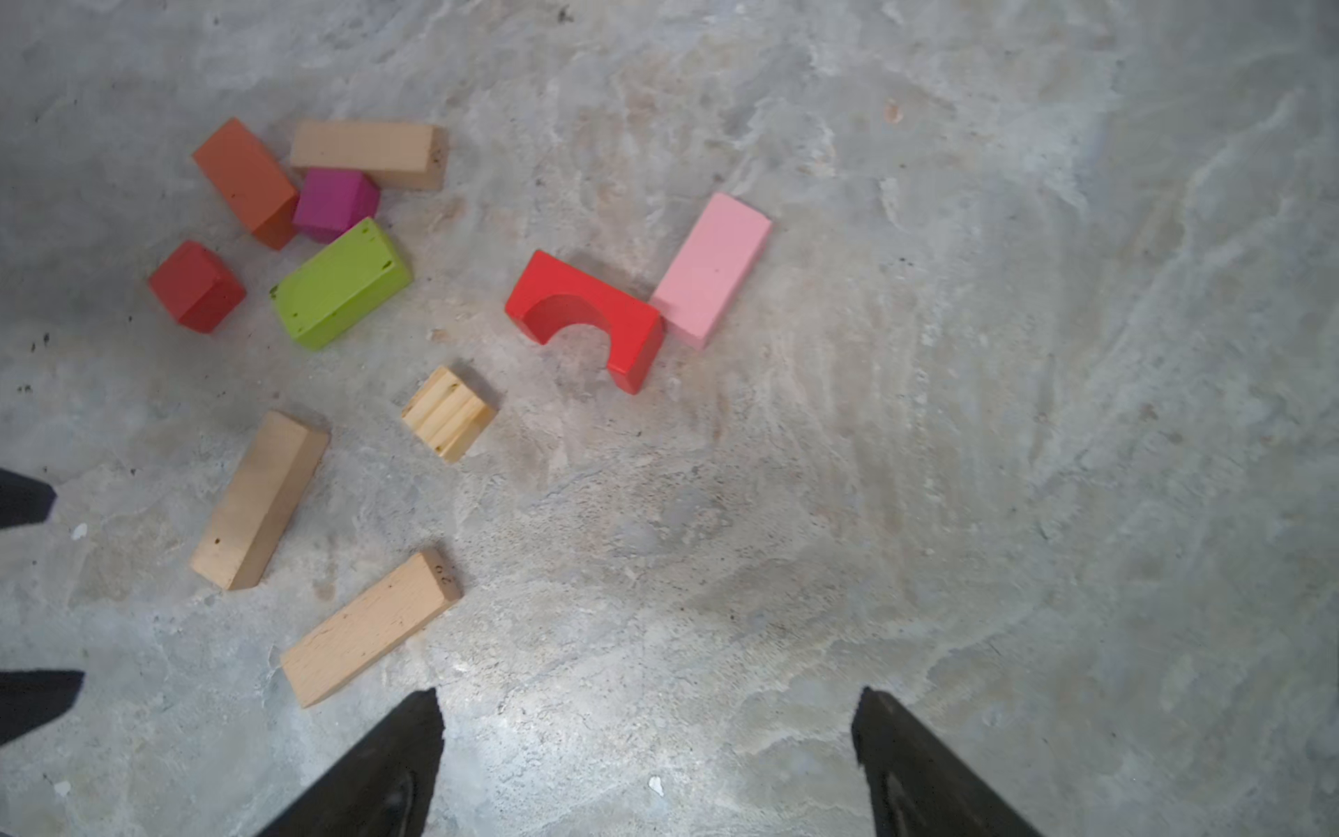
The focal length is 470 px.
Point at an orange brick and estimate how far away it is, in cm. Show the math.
Pixel: (234, 158)
Opposite edges: (215, 133), (293, 236)
Apparent size = √((293 - 215)² + (236 - 133)²) = 129 px
True size ≈ 6.3 cm
Distance from the camera = focal length × true size / apparent size = 470 × 6.3 / 129 = 23.0 cm
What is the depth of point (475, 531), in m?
0.216
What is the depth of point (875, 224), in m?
0.218
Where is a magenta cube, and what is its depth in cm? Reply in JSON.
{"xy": [341, 199], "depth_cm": 23.1}
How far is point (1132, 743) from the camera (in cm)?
18.0
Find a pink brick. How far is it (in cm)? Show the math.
Pixel: (704, 277)
Opposite edges: (671, 333), (746, 205)
Apparent size = √((746 - 671)² + (333 - 205)²) = 148 px
True size ≈ 6.4 cm
Distance from the camera = focal length × true size / apparent size = 470 × 6.4 / 148 = 20.3 cm
